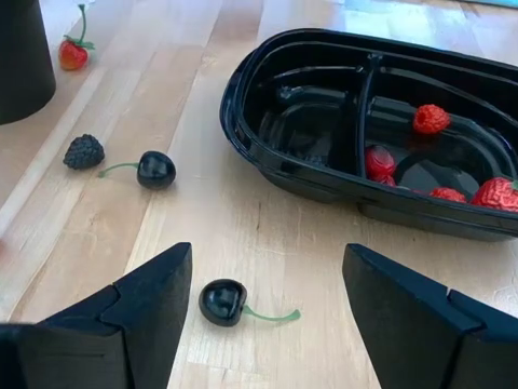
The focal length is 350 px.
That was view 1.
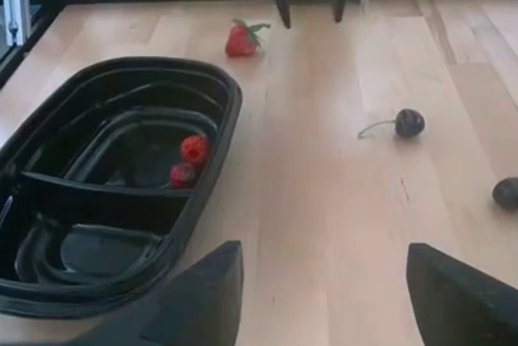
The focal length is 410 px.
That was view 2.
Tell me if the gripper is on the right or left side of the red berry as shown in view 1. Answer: Left
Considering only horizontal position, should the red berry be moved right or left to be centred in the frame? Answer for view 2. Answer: Right
